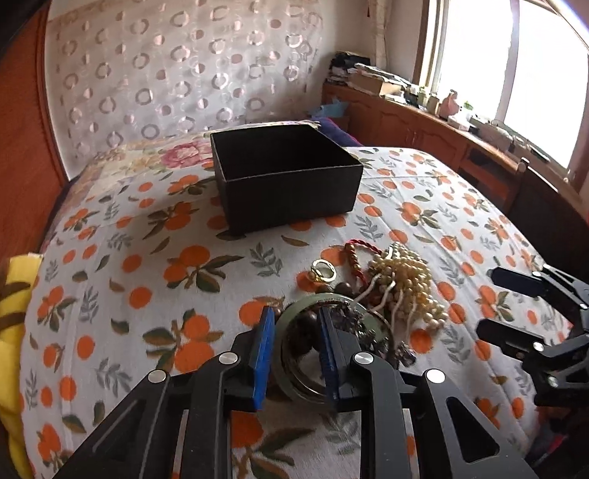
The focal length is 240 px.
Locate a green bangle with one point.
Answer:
[297, 382]

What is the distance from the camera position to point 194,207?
237mm

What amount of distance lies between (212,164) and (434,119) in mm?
1398

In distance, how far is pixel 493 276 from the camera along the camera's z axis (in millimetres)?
154

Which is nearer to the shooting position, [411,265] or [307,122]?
[411,265]

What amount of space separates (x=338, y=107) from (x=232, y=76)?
918mm

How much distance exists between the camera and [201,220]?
222 millimetres

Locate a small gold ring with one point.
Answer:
(323,270)

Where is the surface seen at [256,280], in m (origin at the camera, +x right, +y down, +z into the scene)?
(-0.029, 0.031, 0.176)

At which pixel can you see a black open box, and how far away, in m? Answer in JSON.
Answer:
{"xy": [285, 177], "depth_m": 0.184}

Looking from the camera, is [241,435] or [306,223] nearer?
[241,435]

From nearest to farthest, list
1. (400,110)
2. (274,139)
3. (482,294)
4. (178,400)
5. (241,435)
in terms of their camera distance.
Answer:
(178,400) → (241,435) → (482,294) → (274,139) → (400,110)

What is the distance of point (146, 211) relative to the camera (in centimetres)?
23.0

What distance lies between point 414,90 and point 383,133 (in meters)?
0.51

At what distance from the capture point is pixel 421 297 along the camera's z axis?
15.0 centimetres

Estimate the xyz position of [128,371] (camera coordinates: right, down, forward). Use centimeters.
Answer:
(-11.2, 8.6, 11.1)

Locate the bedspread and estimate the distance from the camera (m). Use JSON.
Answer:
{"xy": [142, 262], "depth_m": 0.178}

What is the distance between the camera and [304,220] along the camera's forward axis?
9.05 inches

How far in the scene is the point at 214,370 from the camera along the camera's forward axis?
6.7 cm

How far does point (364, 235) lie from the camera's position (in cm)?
22.2

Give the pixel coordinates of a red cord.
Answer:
(360, 254)

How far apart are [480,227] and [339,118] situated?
1.79 m
